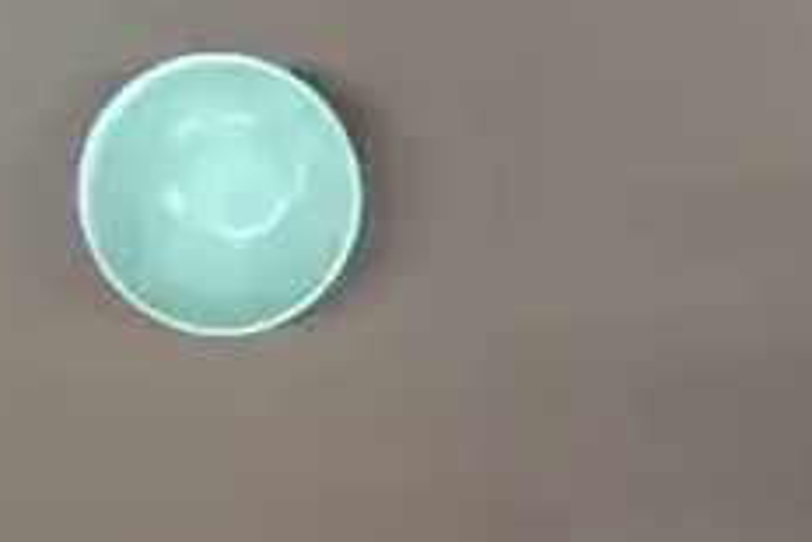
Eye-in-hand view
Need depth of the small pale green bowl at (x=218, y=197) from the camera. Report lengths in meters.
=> Approximately 0.63 meters
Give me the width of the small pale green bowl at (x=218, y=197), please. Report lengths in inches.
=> Approximately 5 inches
